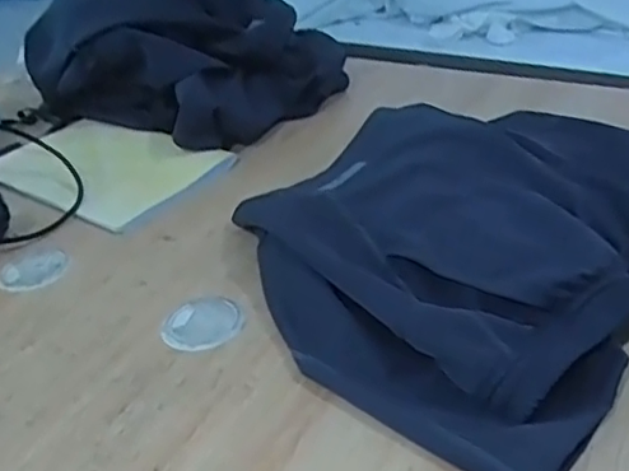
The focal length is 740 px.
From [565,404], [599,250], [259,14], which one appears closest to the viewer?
[565,404]

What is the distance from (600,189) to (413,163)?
0.17m

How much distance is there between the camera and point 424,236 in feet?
1.94

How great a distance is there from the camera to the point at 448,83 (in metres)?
1.05

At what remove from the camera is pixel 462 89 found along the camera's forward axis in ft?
3.44

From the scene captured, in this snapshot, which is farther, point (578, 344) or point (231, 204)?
point (231, 204)

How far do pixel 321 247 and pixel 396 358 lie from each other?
11.8cm

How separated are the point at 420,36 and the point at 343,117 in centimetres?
26.3

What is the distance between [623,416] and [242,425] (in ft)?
0.85

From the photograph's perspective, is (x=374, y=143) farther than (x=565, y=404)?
Yes

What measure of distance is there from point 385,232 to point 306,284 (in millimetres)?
78

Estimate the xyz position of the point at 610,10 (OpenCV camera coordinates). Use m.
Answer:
(0.455, -0.346, 1.096)

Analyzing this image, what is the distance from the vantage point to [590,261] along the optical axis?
1.729 feet

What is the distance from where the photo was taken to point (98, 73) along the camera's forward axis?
90.7 cm

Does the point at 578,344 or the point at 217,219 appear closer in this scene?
the point at 578,344

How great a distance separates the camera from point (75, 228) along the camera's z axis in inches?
30.16

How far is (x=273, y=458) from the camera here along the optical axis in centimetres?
49.6

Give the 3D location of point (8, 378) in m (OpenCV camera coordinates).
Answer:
(-0.232, 0.109, 0.591)

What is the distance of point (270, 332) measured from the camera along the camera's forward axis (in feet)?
1.97

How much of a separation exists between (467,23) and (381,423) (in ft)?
2.67

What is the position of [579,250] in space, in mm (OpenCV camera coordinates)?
(197, 11, 535)

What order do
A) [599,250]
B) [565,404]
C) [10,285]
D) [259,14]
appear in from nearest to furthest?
1. [565,404]
2. [599,250]
3. [10,285]
4. [259,14]

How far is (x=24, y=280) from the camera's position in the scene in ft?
2.29
